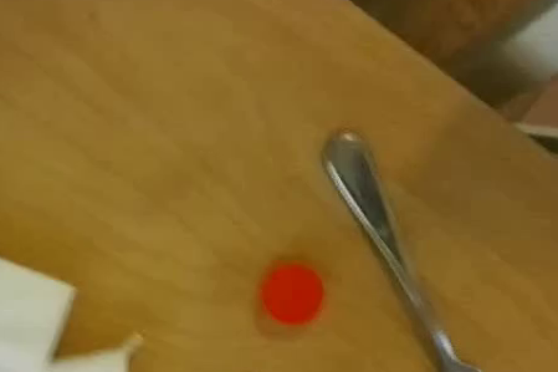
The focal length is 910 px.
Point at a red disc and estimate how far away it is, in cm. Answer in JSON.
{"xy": [290, 291], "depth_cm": 46.9}
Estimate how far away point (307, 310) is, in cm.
47.1
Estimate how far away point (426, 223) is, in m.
0.481
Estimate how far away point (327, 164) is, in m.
0.469
